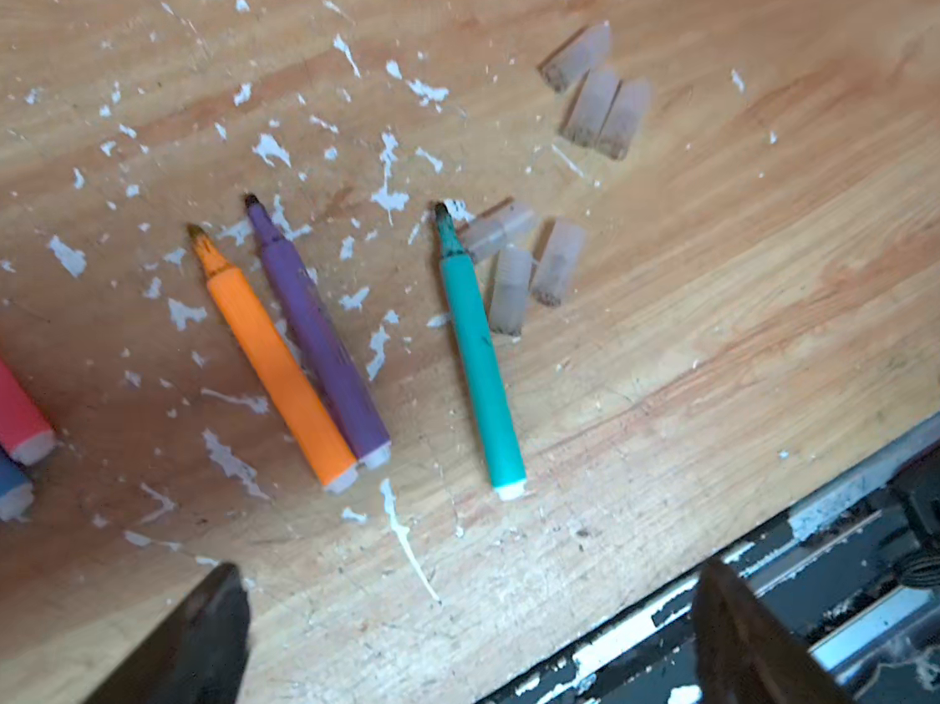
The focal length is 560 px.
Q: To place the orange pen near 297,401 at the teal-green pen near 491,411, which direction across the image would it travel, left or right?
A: right
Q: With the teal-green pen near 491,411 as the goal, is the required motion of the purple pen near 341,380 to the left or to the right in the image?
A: right
